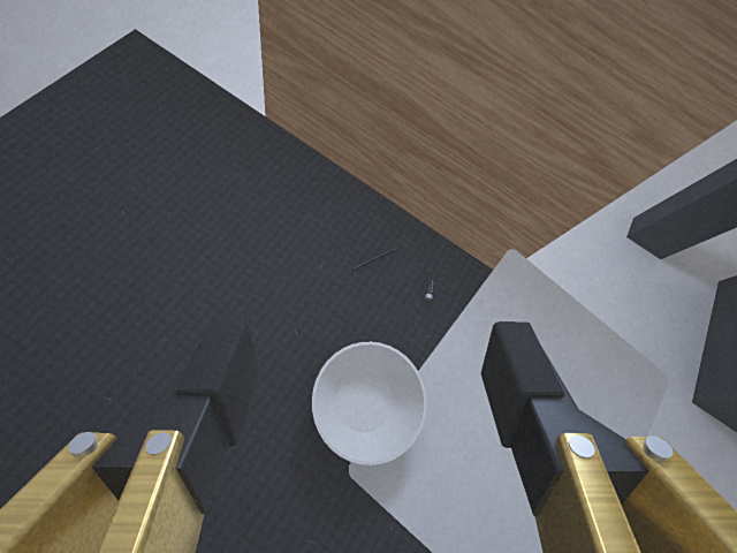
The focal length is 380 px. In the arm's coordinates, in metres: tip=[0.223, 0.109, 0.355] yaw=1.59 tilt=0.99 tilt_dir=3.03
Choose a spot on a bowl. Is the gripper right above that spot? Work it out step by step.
Bowl: pixel (369, 403)
Spot straight below the gripper: (308, 398)
Gap right in the image ≈ 0.066 m
Gap up in the image ≈ -0.004 m
Image right, in the arm's axes = (cos(yaw), sin(yaw)) = (cos(1.59), sin(1.59)) = (-0.019, 1.000)
Image up, in the arm's axes = (-sin(yaw), cos(yaw)) = (-1.000, -0.019)
Move = gap right · image right + gap up · image up = 0.066 · (-0.019, 1.000) + (-0.004) · (-1.000, -0.019) = (0.003, 0.066) m
Target = tip + move = (0.223, 0.109) + (0.003, 0.066) = (0.226, 0.175) m
Length of the move = √(0.003² + 0.066²) = 0.066 m
Lined up (within 0.02 m)? 0.066 ≥ 0.02, so no
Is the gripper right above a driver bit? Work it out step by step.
Driver bit: pixel (372, 259)
Spot straight below the gripper: (308, 398)
Gap right in the image ≈ 0.068 m
Gap up in the image ≈ 0.168 m
Image right, in the arm's axes = (cos(yaw), sin(yaw)) = (cos(1.59), sin(1.59)) = (-0.019, 1.000)
Image up, in the arm's axes = (-sin(yaw), cos(yaw)) = (-1.000, -0.019)
Move = gap right · image right + gap up · image up = 0.068 · (-0.019, 1.000) + 0.168 · (-1.000, -0.019) = (-0.169, 0.065) m
Target = tip + move = (0.223, 0.109) + (-0.169, 0.065) = (0.054, 0.174) m
Length of the move = √((-0.169)² + 0.065²) = 0.181 m
Lined up (within 0.02 m)? 0.181 ≥ 0.02, so no
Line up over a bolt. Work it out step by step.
Bolt: pixel (430, 289)
Spot straight below the gripper: (308, 398)
Gap right in the image ≈ 0.142 m
Gap up in the image ≈ 0.132 m
Image right, in the arm's axes = (cos(yaw), sin(yaw)) = (cos(1.59), sin(1.59)) = (-0.019, 1.000)
Image up, in the arm's axes = (-sin(yaw), cos(yaw)) = (-1.000, -0.019)
Move = gap right · image right + gap up · image up = 0.142 · (-0.019, 1.000) + 0.132 · (-1.000, -0.019) = (-0.135, 0.139) m
Target = tip + move = (0.223, 0.109) + (-0.135, 0.139) = (0.088, 0.248) m
Length of the move = √((-0.135)² + 0.139²) = 0.194 m
Lined up before moving (within 0.02 m)? 0.194 ≥ 0.02, so no
